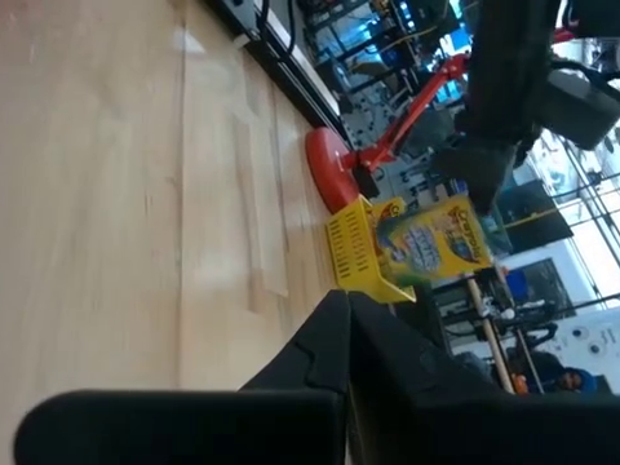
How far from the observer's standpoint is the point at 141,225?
0.819ft

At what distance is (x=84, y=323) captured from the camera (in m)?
0.20

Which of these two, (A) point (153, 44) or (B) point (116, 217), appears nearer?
(B) point (116, 217)

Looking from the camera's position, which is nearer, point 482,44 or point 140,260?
point 140,260

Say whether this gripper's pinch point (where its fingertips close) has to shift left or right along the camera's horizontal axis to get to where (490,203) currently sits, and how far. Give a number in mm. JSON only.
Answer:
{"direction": "right", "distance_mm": 160}

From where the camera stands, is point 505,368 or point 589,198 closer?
point 505,368

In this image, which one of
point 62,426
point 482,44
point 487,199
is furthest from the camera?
point 487,199

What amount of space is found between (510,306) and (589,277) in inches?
41.23

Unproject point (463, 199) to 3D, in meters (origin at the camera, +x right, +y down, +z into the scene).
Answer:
(0.157, -0.034, 0.428)

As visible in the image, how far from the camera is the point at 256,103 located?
47.4 centimetres

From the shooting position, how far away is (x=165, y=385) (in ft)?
0.73

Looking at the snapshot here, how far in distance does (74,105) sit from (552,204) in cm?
337.2

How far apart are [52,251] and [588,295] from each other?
3.86m

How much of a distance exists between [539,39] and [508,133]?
0.07 meters

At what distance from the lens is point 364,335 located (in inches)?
3.20

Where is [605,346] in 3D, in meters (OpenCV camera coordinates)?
(2.238, 0.866, 3.113)

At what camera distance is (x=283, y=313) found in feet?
1.19

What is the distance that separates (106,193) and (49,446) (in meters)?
0.22

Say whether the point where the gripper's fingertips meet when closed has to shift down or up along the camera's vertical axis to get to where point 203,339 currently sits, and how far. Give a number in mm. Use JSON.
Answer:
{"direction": "down", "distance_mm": 47}

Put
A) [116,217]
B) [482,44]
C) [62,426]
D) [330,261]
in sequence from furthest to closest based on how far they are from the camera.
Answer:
[330,261] > [482,44] > [116,217] > [62,426]

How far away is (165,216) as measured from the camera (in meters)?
0.27

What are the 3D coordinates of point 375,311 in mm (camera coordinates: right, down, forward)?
(14, 17, 90)

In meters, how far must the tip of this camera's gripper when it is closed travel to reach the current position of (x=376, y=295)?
0.42

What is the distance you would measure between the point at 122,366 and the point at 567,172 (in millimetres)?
4341

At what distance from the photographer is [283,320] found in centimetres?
35.8

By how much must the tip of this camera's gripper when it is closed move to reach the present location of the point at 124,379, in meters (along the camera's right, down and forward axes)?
(-0.102, 0.052, 0.094)

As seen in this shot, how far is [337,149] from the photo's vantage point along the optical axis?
0.62 m
